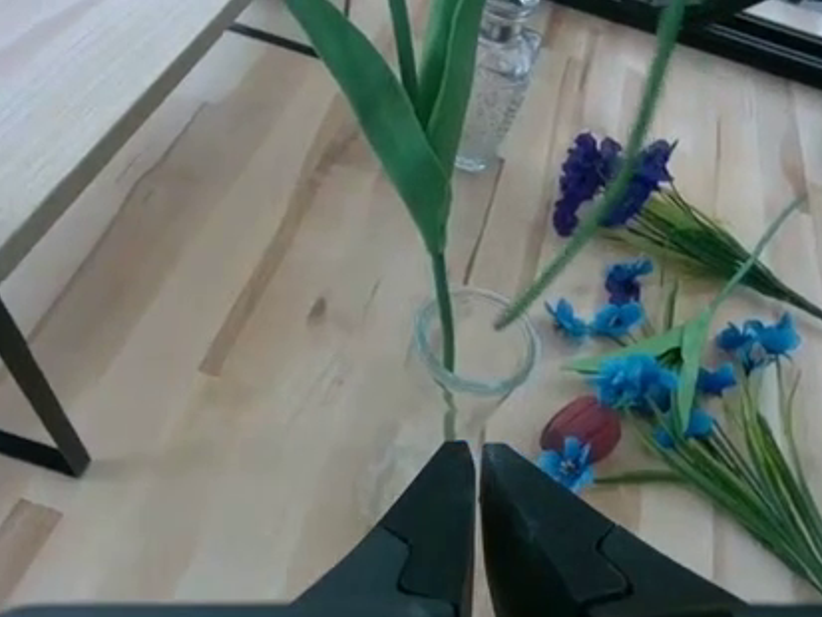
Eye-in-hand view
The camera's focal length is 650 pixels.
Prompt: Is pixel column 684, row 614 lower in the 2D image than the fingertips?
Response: yes

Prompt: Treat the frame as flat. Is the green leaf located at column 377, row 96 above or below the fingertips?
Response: above

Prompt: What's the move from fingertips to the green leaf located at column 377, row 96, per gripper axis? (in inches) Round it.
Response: left: 1 inch; up: 2 inches; forward: 3 inches

